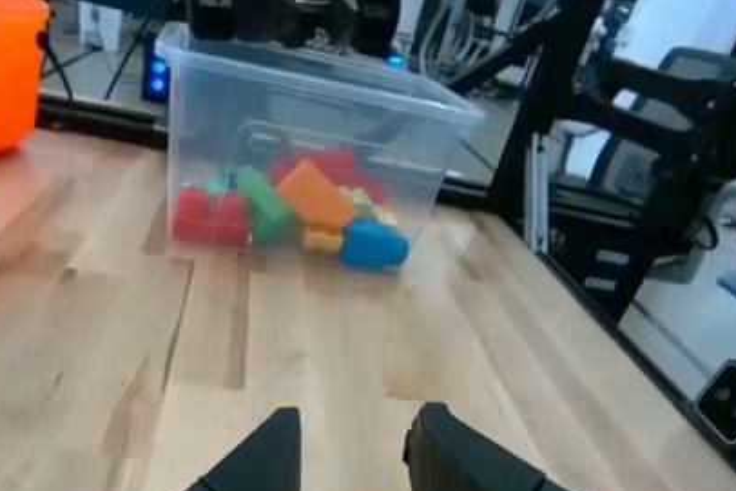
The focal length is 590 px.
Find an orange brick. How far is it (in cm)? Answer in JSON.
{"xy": [309, 192], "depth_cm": 47.4}
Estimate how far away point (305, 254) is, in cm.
50.9
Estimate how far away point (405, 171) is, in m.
0.472
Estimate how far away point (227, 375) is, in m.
0.347
